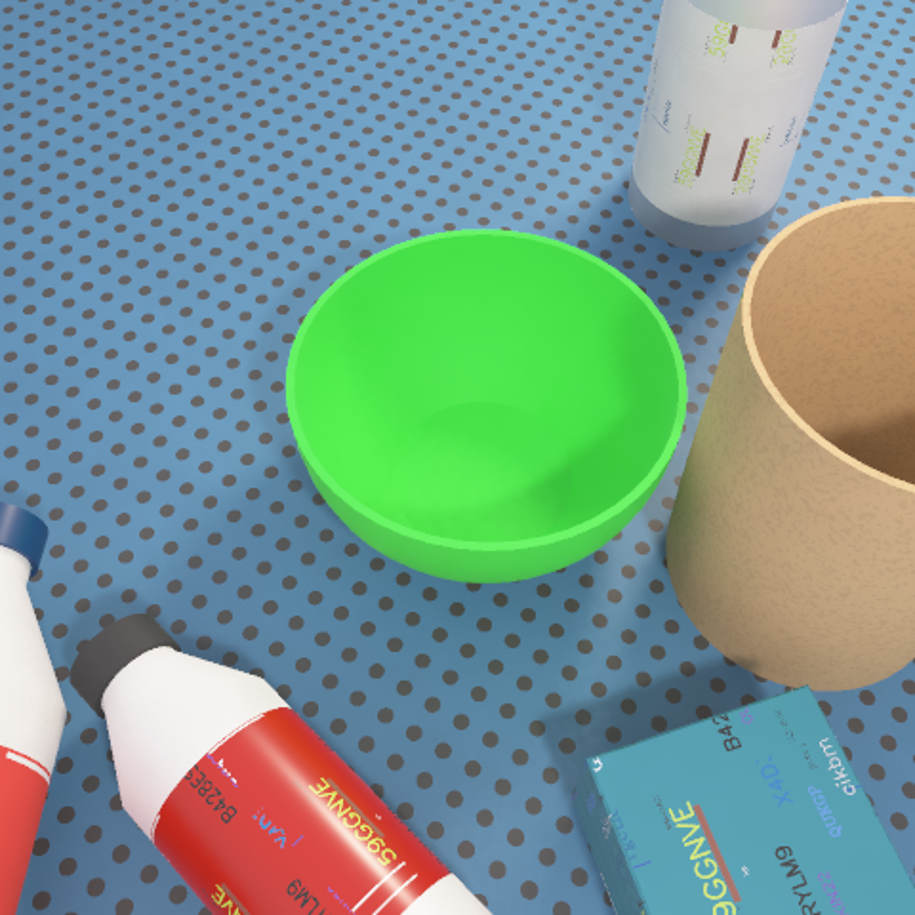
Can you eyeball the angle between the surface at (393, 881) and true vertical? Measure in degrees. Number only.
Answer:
64
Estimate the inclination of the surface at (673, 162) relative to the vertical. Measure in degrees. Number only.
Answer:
0
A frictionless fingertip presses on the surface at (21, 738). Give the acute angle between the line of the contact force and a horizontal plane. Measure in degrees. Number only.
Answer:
22
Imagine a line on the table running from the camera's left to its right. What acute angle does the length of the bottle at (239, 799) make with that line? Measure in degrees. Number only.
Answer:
44
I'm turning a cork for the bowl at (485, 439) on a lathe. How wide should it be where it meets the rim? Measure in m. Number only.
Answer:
0.121
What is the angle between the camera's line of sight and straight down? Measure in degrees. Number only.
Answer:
33
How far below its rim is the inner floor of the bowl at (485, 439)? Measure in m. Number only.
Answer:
0.060
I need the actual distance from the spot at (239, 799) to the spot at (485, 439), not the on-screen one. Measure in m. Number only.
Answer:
0.165
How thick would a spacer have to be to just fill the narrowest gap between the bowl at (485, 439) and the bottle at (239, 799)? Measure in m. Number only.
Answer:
0.051
